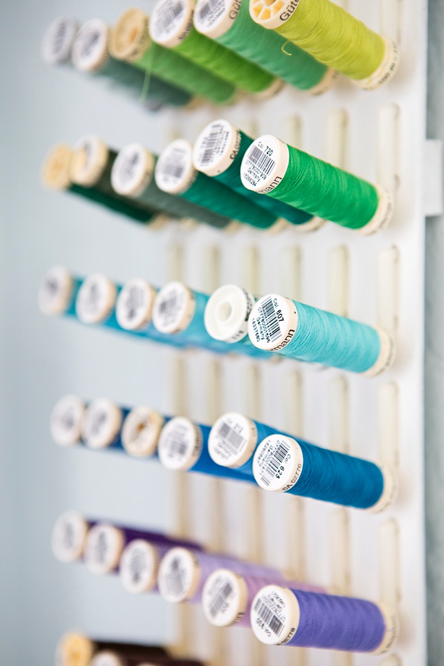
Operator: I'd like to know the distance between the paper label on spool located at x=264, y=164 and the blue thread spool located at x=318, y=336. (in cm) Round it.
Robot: Just about 6 cm.
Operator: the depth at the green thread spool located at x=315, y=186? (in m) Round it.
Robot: Estimated at 0.35 m.
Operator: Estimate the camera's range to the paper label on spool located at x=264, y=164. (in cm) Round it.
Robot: About 34 cm from the camera.
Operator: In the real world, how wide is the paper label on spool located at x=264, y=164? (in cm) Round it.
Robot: 2 cm wide.
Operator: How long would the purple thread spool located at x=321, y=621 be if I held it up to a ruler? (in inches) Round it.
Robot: About 2 in.
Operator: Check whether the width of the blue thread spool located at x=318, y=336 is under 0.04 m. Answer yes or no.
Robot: yes
